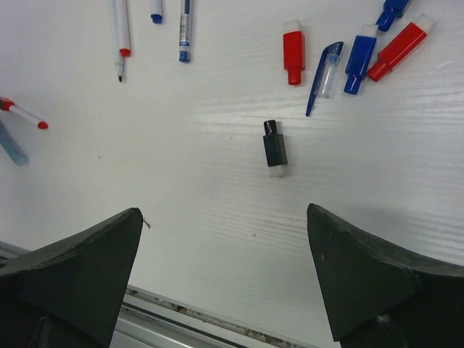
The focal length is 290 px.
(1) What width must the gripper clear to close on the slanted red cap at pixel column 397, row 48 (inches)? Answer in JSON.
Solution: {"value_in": 0.5}
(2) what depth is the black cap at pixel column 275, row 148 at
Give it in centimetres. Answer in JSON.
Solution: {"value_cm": 20.3}
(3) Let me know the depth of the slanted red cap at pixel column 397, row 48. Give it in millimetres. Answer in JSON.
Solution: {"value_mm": 164}
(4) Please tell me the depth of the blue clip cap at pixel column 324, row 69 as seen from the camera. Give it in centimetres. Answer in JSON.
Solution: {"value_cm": 19.1}
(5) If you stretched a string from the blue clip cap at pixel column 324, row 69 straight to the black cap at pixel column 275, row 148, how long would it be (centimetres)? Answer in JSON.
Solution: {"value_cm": 6.2}
